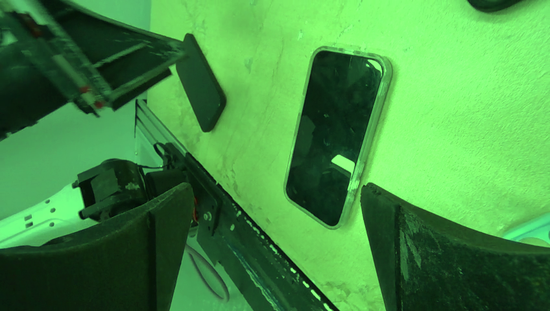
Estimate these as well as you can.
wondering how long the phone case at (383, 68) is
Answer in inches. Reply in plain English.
It comes to about 5.9 inches.
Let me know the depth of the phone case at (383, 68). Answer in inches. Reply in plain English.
Estimated at 7.9 inches.
